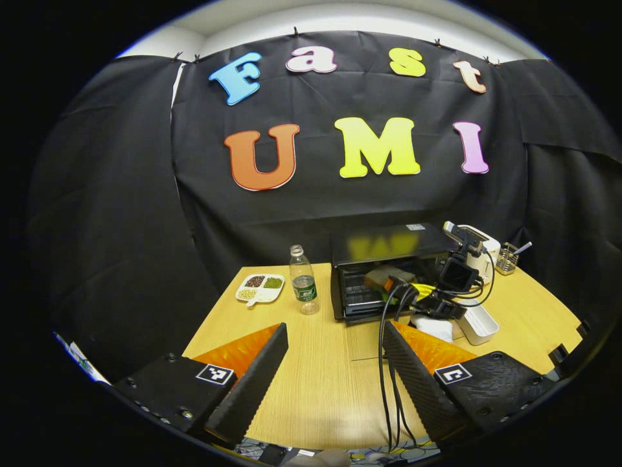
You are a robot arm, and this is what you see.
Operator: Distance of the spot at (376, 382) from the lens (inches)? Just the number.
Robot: 11.1
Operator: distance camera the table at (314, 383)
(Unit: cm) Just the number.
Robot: 30.4
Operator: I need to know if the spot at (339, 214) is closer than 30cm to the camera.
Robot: No
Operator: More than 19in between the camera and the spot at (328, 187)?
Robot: Yes
